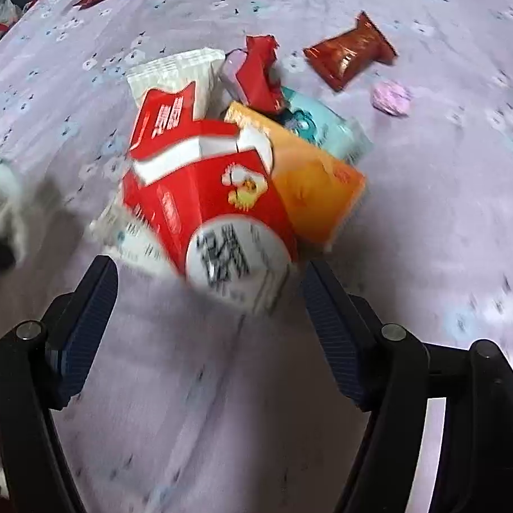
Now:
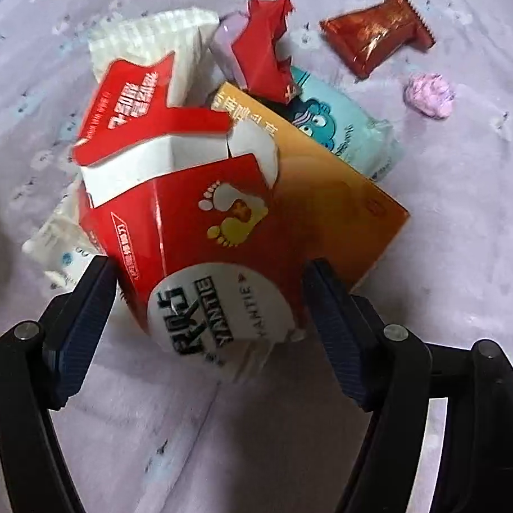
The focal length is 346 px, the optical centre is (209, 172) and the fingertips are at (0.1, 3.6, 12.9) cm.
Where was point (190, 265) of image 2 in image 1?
[217, 220]
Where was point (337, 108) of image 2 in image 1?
[316, 114]
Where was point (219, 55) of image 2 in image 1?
[227, 82]
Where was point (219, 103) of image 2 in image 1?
[229, 116]
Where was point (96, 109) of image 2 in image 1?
[140, 124]
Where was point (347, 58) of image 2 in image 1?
[326, 76]
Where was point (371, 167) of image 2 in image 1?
[343, 154]
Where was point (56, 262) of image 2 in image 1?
[113, 238]
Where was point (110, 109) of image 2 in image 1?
[151, 124]
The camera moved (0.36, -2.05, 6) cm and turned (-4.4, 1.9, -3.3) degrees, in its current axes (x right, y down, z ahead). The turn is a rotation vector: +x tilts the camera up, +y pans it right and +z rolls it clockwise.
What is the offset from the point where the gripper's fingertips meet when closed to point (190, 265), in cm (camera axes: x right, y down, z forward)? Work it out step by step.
Match in image 1: (217, 220)
Lens distortion: small
Corrected for the turn = (217, 220) rotated by (4.4, -1.9, 3.3) degrees = (204, 193)
Disparity in y = 193 - 265 = -72 px
Pixels from centre = 193 - 172 = 21 px
Depth = (focal length * move down - pixels from centre * move ahead) / disparity = (346 * (-2.05) - 21 * 6) / (-72) = (-709.3 - 126) / (-72) = -835.3 / (-72) = 11.6 cm
Right of the camera = (x - centre x) * depth / focal length = (190 - 209) * 11.6 / 346 = -0.6 cm
Down from the camera = (y - centre y) * depth / focal length = (265 - 172) * 11.6 / 346 = 3.1 cm
Offset = (right, down, depth) - fingertips = (-0.6, 3.1, 11.6) - (0.1, 3.6, 12.9) = (-0.7, -0.5, -1.3) cm
Would the fingertips close on that exact spot? yes
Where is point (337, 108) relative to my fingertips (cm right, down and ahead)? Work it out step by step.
Match in image 1: (316, 114)
Lens distortion: small
Corrected for the turn = (316, 114) rotated by (4.4, -1.9, 3.3) degrees = (309, 93)
Disparity in x = 309 - 337 = -28 px
Pixels from centre = 309 - 209 = 100 px
Depth = (focal length * move right - pixels from centre * move ahead) / disparity = (346 * 0.36 - 100 * 6) / (-28) = (124.56 - 600) / (-28) = -475.44 / (-28) = 17.0 cm
Right of the camera: about 6.7 cm
Down from the camera: about -3.3 cm
Offset = (right, down, depth) - fingertips = (6.7, -3.3, 17.0) - (0.1, 3.6, 12.9) = (6.6, -6.9, 4.1) cm
Would the fingertips close on that exact spot? no
